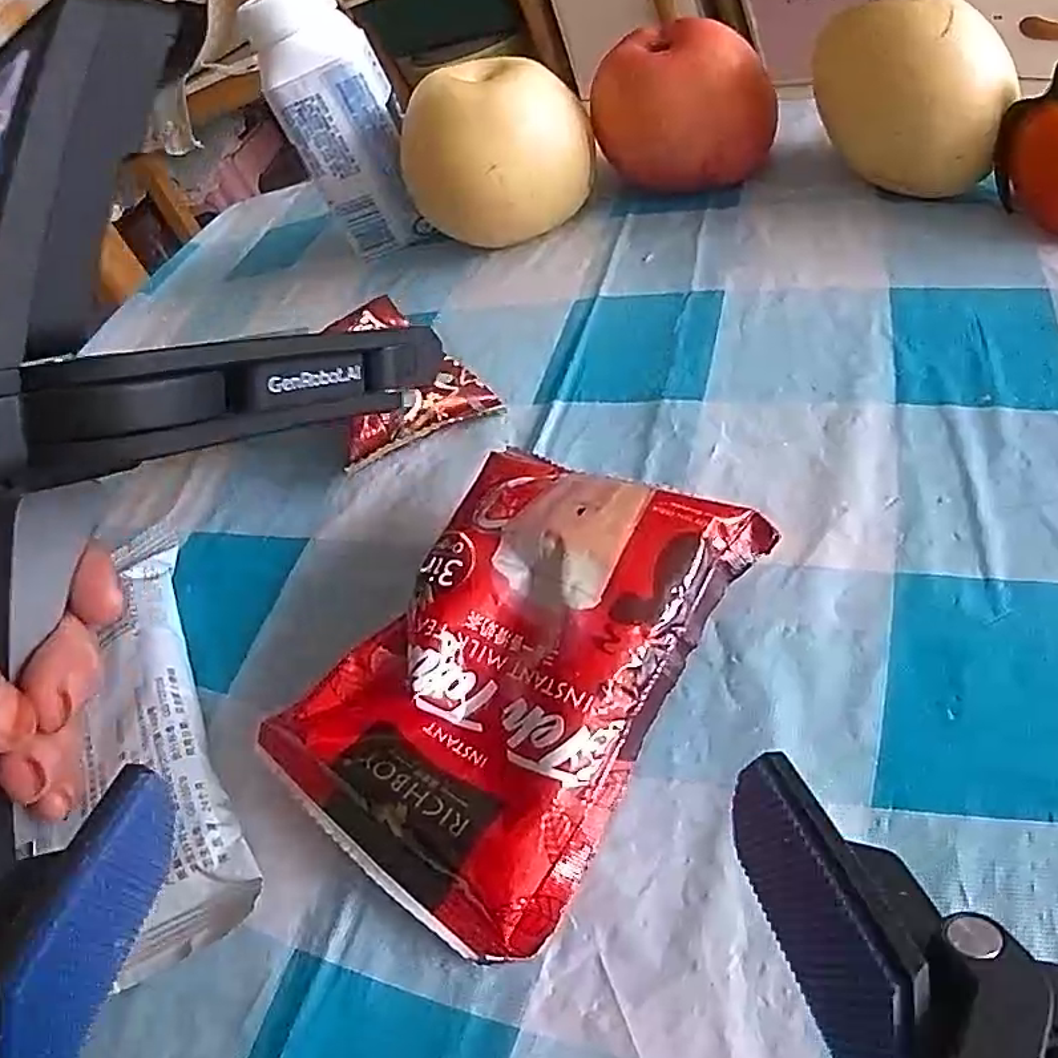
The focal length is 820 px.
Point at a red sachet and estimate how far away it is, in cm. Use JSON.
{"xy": [530, 683], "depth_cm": 16.5}
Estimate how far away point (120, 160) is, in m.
0.138
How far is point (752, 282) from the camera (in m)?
0.250
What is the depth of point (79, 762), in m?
0.179
